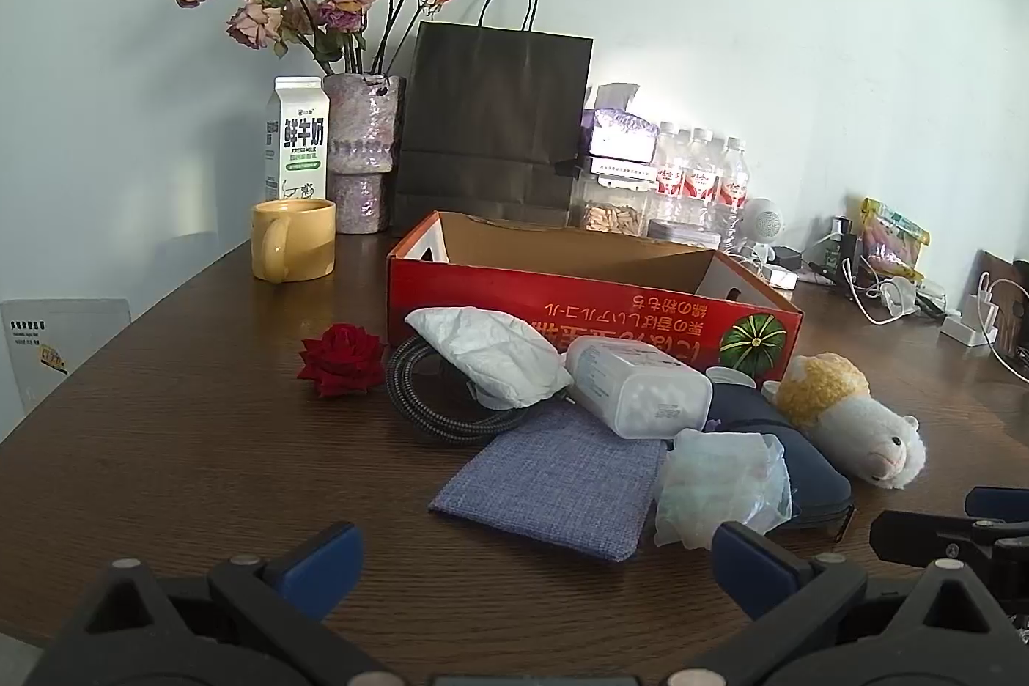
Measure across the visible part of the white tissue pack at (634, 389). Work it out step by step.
Real span ≈ 8.4 cm
Edges: (572, 384), (711, 397)
Span in pixels = √((711 − 572)² + (397 − 384)²) = 140 px
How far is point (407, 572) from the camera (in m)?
0.219
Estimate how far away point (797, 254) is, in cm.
91.5
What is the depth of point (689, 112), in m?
0.823
